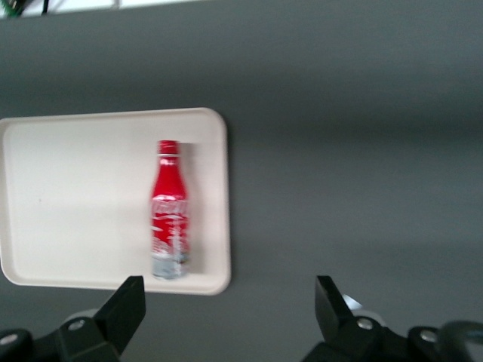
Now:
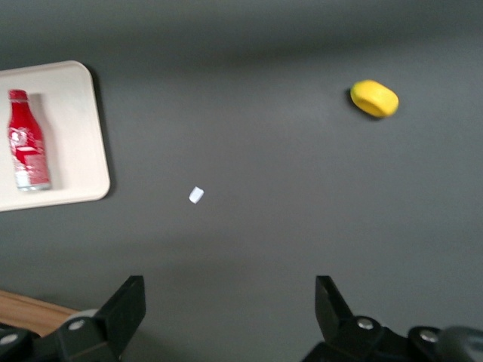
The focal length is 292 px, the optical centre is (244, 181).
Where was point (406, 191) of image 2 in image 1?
out of view
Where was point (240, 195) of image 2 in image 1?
[410, 313]
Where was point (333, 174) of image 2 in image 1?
out of view
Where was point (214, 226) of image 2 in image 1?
hidden
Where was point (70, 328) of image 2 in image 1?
on the gripper
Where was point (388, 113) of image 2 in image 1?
out of view
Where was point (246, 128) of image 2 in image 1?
[432, 222]
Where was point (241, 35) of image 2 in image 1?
[441, 92]
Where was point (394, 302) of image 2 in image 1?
out of view
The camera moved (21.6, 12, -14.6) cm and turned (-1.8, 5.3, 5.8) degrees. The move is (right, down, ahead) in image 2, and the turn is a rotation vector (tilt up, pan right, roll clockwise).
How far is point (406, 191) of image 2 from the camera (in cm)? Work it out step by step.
In image 1: out of view, so can't triangulate
Estimated depth ≈ 55.3 cm
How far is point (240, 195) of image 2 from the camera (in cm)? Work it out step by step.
In image 1: (410, 313)
Lens distortion: small
Corrected for the turn = (410, 313) rotated by (1.8, -5.3, -5.8) degrees = (385, 281)
Parallax in x = 385 − 240 = 145 px
Pixels from centre = 385 − 244 = 141 px
Depth = (focal length × move right − pixels from centre × move ahead) ÷ parallax = (292 × 21.6 − 141 × (-14.6)) ÷ 145 = (6307.2 − (-2058.6)) ÷ 145 = 8365.8 ÷ 145 = 57.7 cm
